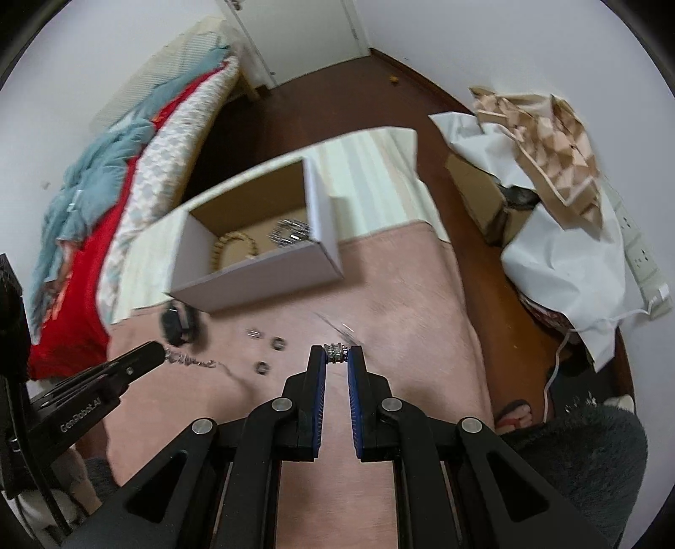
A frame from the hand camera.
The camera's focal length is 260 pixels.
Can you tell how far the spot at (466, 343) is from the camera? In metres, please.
0.199 metres
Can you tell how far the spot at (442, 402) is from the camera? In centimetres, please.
18.4 centimetres
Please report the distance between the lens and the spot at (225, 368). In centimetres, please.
25.6 centimetres
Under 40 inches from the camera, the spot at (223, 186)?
Yes
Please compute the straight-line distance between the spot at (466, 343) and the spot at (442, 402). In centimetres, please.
5.4 centimetres
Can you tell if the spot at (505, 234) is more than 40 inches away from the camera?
No
